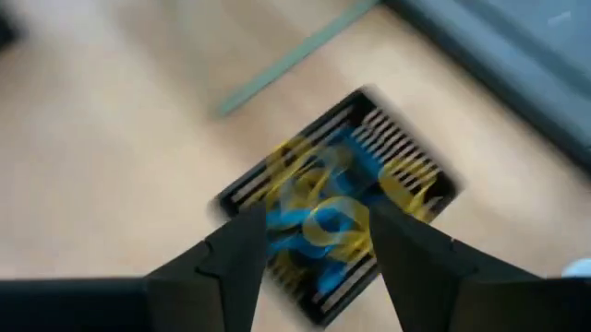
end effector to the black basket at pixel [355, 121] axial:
161 mm
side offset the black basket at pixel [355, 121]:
right: 42 mm
